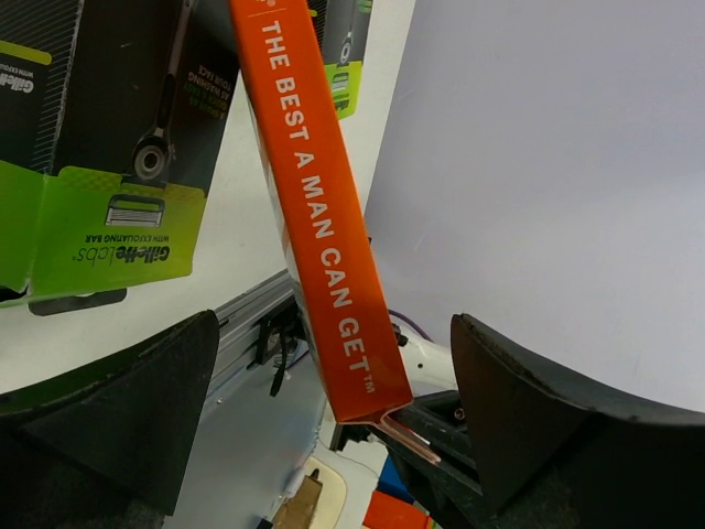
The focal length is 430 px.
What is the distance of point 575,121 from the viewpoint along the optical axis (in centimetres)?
69.8

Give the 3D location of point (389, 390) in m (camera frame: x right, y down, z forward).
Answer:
(0.012, 0.037, 0.133)

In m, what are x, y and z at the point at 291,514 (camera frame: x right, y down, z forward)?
(-0.167, 0.694, 1.220)

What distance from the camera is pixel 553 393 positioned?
79 millimetres

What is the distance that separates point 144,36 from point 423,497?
23.9cm

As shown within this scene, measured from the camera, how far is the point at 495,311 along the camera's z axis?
32.70 inches

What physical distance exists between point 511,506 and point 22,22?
205 millimetres

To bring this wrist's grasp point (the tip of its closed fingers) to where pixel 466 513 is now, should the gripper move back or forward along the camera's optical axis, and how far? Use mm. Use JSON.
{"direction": "forward", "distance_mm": 29}

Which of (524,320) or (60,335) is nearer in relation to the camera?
(60,335)

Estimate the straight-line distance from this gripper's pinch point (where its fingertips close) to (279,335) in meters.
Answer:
0.418

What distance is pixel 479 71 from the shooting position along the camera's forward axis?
72.1cm

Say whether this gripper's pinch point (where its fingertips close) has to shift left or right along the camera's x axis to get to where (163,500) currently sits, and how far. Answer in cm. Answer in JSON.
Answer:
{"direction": "left", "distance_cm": 4.1}

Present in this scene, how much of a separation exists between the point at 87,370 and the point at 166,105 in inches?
5.39

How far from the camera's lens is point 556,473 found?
2.88 inches

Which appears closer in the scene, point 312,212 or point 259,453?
point 312,212

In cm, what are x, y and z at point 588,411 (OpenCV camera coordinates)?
(3.7, 2.2, 6.6)

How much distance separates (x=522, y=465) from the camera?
3.46 inches

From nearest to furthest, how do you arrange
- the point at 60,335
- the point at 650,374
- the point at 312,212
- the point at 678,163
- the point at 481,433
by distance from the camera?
1. the point at 481,433
2. the point at 312,212
3. the point at 60,335
4. the point at 678,163
5. the point at 650,374

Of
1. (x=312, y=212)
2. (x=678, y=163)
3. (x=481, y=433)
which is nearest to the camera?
(x=481, y=433)

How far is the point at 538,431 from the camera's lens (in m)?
0.081

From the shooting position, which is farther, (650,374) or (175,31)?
(650,374)

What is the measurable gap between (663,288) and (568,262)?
0.155 metres

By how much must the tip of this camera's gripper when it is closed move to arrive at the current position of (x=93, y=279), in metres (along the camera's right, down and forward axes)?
(-0.105, -0.013, 0.034)

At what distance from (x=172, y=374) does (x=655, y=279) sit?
2.738 feet

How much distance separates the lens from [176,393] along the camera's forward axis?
0.113 meters

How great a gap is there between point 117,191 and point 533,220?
0.721m

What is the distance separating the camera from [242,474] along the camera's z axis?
634mm
